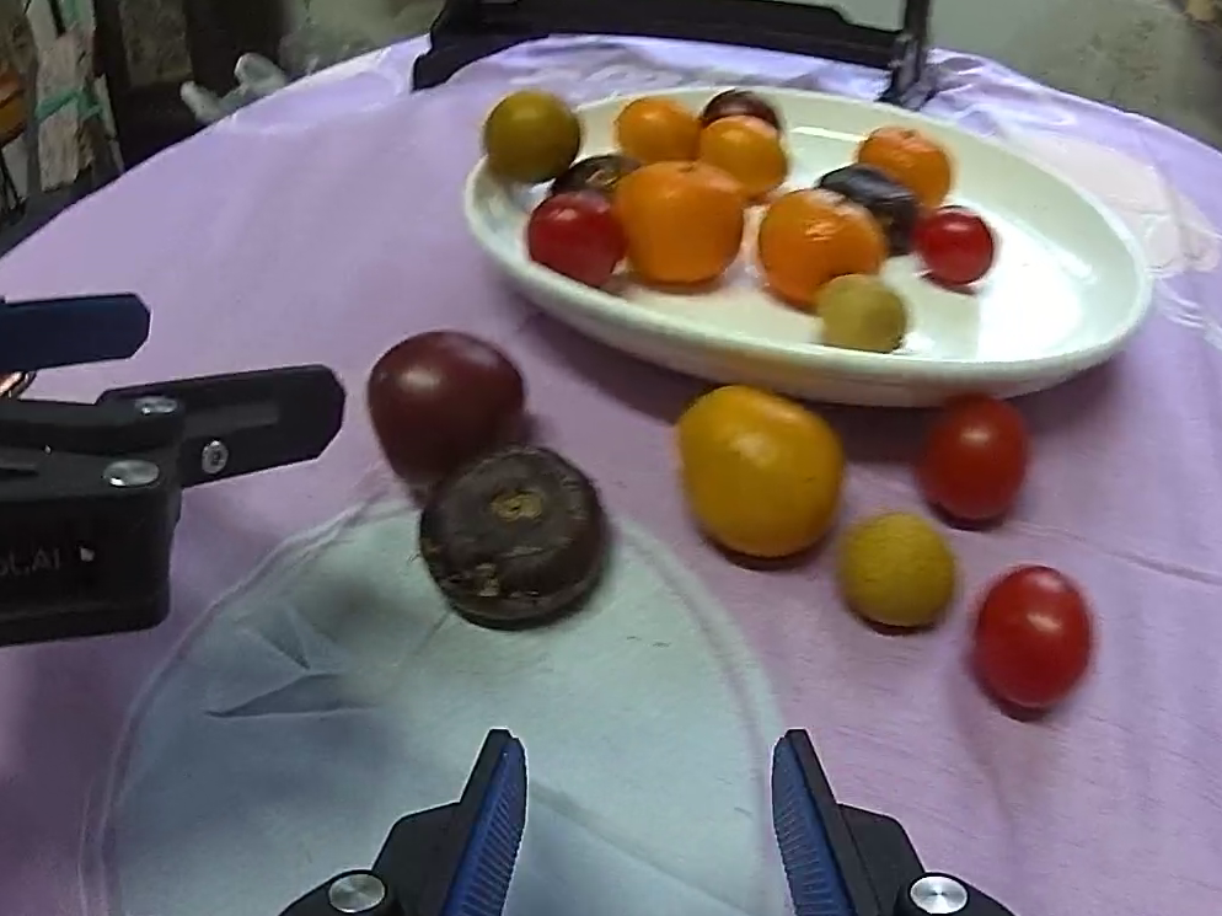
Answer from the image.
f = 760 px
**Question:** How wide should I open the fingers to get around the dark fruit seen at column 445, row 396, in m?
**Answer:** The dark fruit seen at column 445, row 396: about 0.038 m.

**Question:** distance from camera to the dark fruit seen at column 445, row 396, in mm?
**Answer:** 172 mm.

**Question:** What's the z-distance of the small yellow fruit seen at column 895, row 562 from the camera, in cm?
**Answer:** Roughly 15.8 cm from the viewpoint.

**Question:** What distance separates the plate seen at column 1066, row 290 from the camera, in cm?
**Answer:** 24.8 cm or so.

